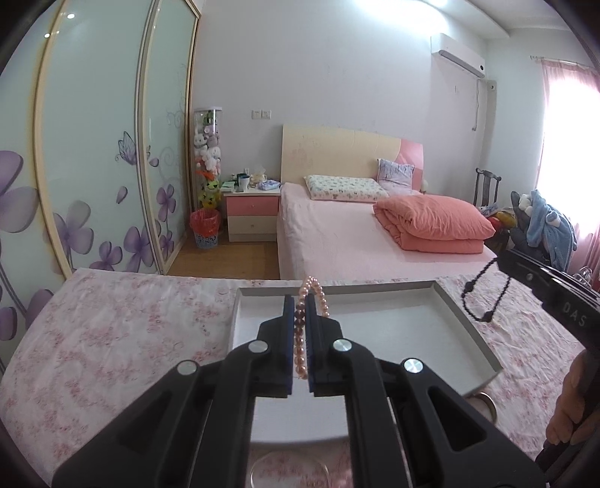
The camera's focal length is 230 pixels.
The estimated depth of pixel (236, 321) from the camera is 276 mm.
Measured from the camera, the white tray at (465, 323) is 264 mm away.
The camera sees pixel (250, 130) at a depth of 1882 mm.
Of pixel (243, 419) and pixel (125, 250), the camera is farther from pixel (125, 250).
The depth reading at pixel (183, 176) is 1840 mm.
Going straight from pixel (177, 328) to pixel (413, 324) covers 340 mm.
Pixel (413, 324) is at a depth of 301 mm.
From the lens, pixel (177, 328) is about 268 mm away.
